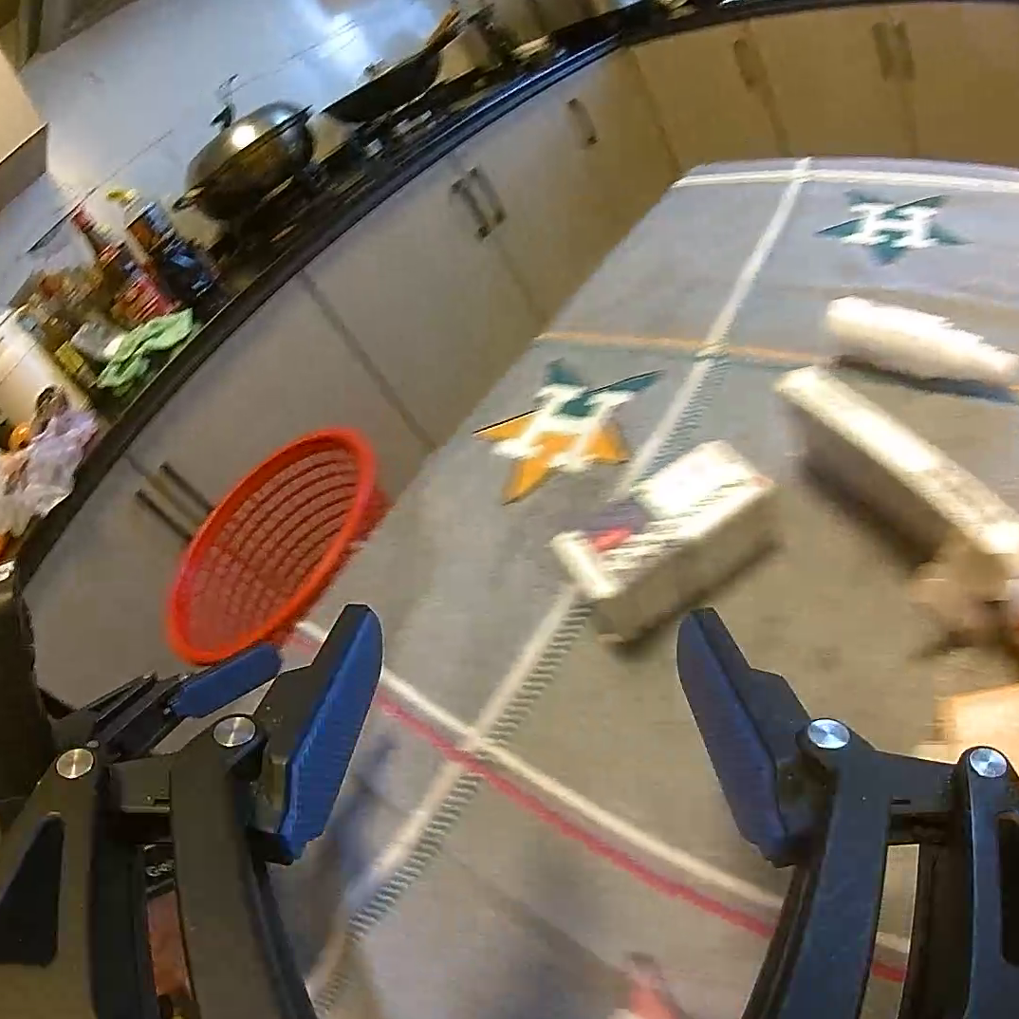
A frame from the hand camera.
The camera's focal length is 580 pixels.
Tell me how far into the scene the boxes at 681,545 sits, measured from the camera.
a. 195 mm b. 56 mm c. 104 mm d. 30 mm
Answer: a. 195 mm
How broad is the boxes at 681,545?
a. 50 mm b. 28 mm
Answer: a. 50 mm
